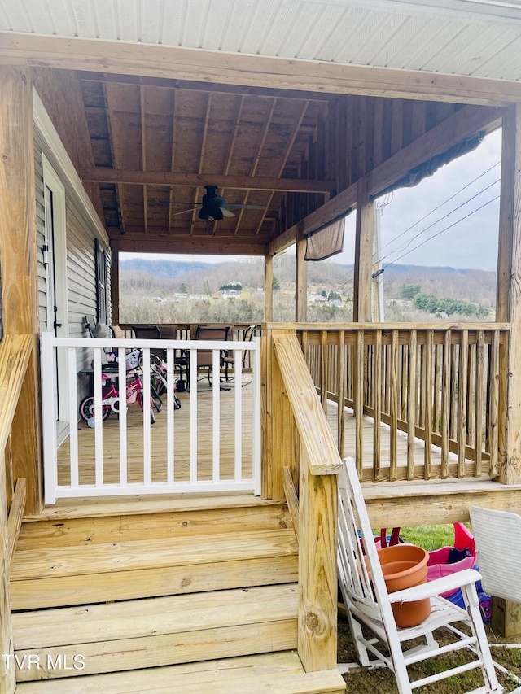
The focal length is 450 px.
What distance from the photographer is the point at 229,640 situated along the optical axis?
1.87 metres

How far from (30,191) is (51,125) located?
1.39 metres

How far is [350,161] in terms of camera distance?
585 cm

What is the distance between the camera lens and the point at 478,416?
111 inches

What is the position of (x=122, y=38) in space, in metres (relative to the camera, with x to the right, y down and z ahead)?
(-0.66, -1.47, 2.14)

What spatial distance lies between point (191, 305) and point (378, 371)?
12.7m

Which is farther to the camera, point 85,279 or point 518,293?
point 85,279

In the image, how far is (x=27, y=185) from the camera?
2.26m

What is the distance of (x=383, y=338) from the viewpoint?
270 centimetres

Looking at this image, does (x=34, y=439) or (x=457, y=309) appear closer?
(x=34, y=439)

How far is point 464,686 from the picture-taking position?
8.10 feet

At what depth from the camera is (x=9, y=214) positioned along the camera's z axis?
2.23 m

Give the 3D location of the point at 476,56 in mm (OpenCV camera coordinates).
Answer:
(1106, -1488, 2303)

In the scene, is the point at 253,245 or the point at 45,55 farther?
the point at 253,245

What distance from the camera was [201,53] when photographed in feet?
7.51

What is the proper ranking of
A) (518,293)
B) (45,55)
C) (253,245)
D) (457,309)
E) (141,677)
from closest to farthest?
(141,677) < (45,55) < (518,293) < (253,245) < (457,309)

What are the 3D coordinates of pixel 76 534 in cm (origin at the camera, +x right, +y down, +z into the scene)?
(-92, 93, 224)

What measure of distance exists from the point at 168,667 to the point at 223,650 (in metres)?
0.22

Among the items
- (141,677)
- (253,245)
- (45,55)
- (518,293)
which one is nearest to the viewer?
(141,677)

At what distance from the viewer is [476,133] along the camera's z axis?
11.4 ft

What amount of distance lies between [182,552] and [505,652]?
2137mm

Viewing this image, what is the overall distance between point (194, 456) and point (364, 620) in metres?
1.25

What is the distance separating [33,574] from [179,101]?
20.0 ft
